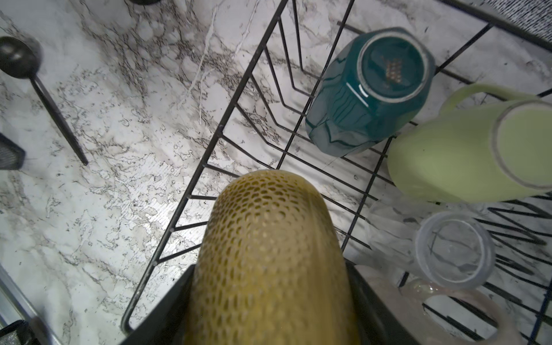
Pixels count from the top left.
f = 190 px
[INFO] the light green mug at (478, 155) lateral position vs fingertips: 15.0 cm to the right
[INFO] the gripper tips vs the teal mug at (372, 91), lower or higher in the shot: lower
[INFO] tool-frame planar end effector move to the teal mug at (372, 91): 7.1 cm to the right, then 7.1 cm up
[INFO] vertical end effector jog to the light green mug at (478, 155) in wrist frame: 3.3 cm up
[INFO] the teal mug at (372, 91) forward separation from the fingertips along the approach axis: 7.2 cm
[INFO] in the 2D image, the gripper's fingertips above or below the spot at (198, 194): below
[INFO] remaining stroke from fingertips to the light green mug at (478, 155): 6.1 cm
